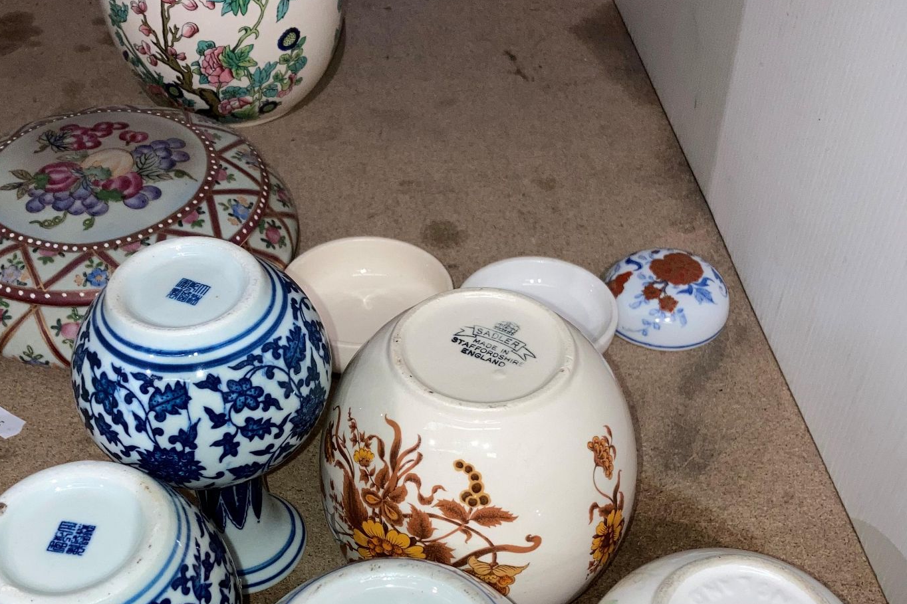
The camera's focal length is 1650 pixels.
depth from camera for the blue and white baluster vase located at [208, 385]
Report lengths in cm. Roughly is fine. I'd say 63 cm.
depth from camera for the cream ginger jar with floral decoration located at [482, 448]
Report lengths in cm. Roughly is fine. I'd say 64 cm.
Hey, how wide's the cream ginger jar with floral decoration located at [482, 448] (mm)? 127 mm wide.
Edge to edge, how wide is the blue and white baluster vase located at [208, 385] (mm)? About 98 mm, judging by the image.
